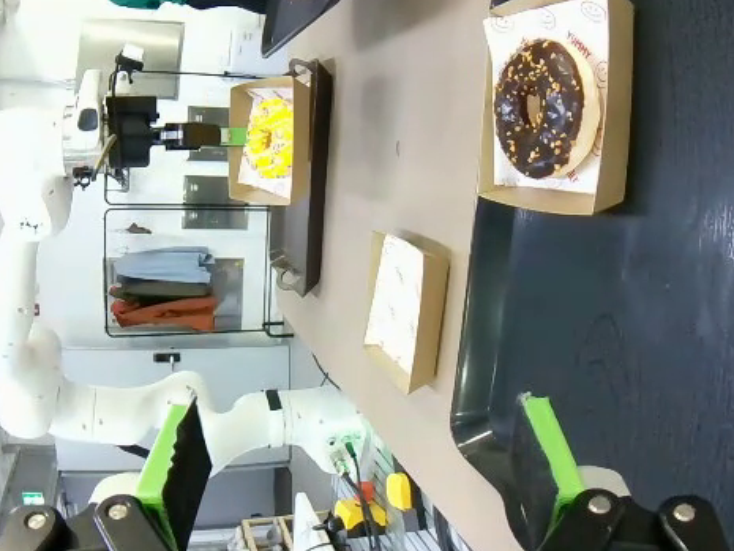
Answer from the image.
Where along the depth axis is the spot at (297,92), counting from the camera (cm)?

60.3 centimeters

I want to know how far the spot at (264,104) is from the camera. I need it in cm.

63.9 centimeters

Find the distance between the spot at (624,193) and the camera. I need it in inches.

12.6 inches

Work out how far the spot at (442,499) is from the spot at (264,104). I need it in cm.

47.8 centimeters

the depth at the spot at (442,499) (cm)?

54.7 centimeters

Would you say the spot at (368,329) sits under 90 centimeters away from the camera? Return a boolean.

true

